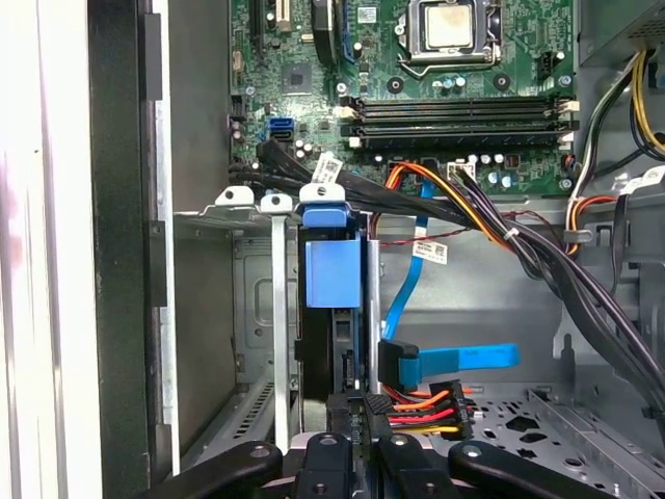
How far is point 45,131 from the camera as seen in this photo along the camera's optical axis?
1.090 ft

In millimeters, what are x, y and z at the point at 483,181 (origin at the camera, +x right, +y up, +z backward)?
(109, 53, -293)

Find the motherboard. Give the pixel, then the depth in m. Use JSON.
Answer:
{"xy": [416, 95], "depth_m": 0.295}

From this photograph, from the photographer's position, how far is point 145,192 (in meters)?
0.150

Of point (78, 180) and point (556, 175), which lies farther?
point (78, 180)

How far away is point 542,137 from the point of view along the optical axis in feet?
0.884

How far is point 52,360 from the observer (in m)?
0.336

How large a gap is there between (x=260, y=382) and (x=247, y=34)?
0.257 m

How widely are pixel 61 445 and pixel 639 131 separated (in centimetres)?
49.1

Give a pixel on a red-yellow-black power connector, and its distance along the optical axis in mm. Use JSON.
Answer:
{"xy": [421, 400], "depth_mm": 175}

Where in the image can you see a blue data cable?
(457, 359)

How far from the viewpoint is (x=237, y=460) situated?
98 millimetres

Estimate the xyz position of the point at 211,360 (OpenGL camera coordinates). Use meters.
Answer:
(-0.073, -0.064, -0.252)

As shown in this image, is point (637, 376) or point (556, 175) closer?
point (637, 376)

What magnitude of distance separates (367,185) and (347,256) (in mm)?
83

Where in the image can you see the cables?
(431, 252)

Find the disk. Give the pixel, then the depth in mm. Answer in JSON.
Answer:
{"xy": [334, 313], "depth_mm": 165}

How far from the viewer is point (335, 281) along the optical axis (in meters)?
0.160

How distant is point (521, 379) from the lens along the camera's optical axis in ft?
1.029

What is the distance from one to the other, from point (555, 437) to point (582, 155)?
193mm

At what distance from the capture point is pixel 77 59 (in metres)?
0.329

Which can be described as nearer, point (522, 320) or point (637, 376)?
point (637, 376)
